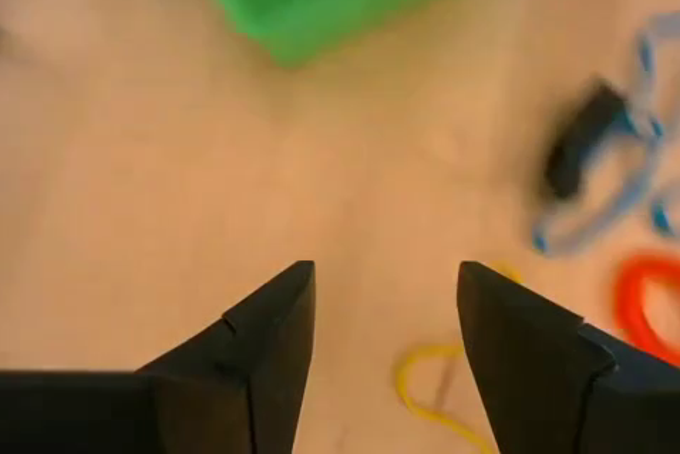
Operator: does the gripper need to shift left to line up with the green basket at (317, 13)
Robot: yes
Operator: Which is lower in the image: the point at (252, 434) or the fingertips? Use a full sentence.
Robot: The point at (252, 434) is lower in the image.
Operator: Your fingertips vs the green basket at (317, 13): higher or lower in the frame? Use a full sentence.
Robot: The fingertips are lower in the frame.
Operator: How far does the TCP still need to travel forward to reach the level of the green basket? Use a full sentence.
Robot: The forward distance from the fingertips along the approach axis to the green basket is 0.077 m.
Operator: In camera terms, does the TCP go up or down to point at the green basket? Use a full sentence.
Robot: In this camera frame, the fingers aim at the green basket once they move up.
